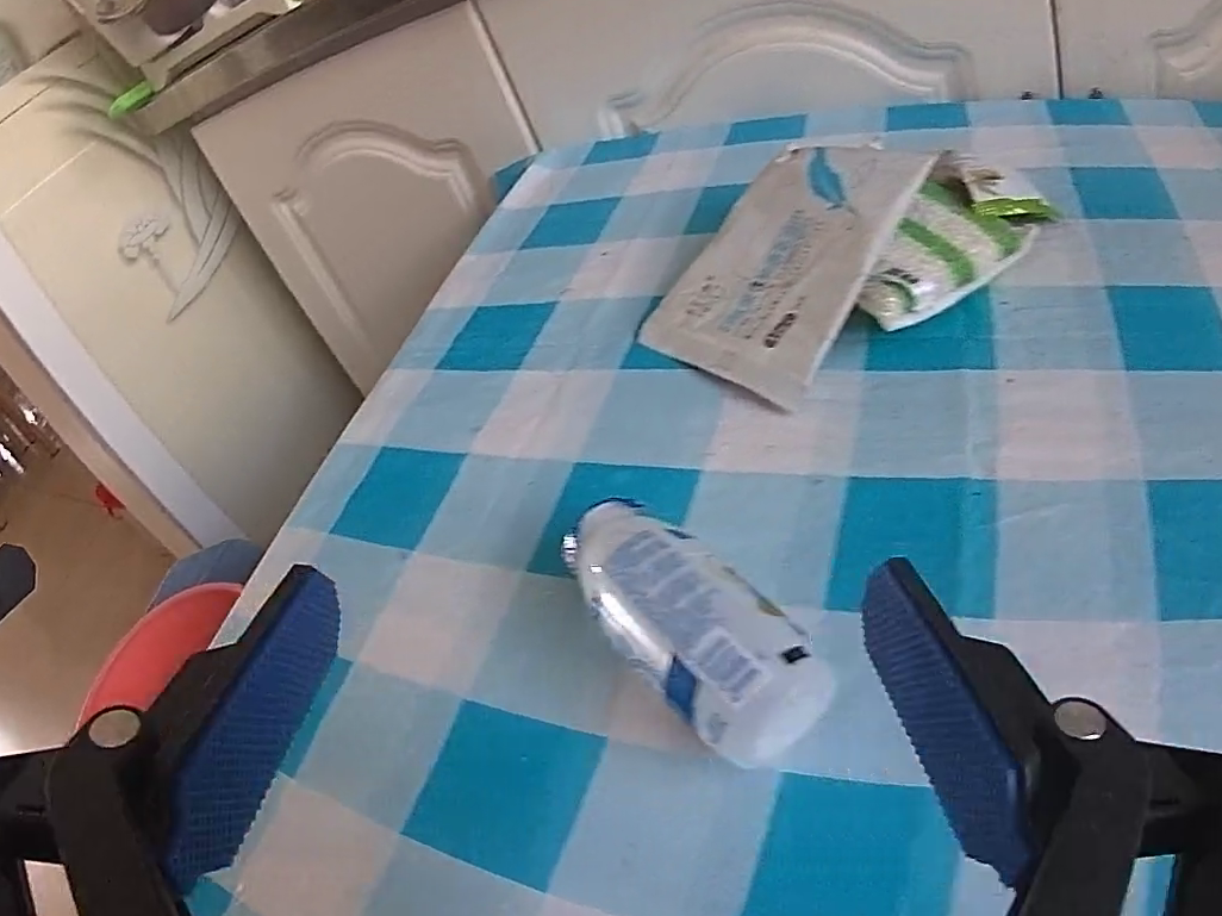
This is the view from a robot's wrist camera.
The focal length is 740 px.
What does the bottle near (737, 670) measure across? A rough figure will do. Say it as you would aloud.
four centimetres
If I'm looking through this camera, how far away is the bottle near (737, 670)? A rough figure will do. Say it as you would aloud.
eighteen centimetres
